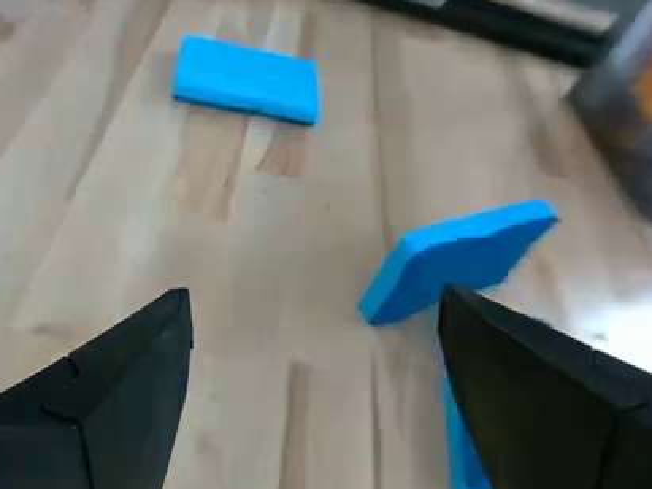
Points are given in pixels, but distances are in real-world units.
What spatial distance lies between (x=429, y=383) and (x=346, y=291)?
65 millimetres

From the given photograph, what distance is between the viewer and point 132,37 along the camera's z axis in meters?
0.380

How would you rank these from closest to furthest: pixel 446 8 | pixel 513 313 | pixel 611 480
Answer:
1. pixel 611 480
2. pixel 513 313
3. pixel 446 8

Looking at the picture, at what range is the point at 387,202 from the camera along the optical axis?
1.161 ft

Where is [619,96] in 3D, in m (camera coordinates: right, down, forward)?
(0.252, -0.129, 0.465)

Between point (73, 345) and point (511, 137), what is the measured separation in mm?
383

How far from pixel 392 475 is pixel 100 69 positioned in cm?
31.5

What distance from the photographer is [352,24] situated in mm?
499

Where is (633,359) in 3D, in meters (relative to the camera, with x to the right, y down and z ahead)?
(0.188, 0.070, 0.336)

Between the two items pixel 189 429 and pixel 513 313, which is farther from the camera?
pixel 189 429

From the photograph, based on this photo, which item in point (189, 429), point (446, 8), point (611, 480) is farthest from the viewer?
point (446, 8)

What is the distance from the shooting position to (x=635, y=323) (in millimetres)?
357

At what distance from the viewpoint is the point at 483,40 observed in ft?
1.851

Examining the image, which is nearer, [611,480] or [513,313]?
[611,480]

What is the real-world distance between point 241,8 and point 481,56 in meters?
0.249

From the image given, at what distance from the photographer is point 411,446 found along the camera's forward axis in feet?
0.825

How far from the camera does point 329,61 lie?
0.444 metres

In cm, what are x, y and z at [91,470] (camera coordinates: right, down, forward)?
(-2.8, 2.7, 5.9)

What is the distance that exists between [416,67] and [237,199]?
0.259m

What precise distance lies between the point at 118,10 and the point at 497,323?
418 millimetres

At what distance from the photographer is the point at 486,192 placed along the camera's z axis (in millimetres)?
395

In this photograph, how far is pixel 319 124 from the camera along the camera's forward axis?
1.258 feet

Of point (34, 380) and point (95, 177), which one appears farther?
point (95, 177)
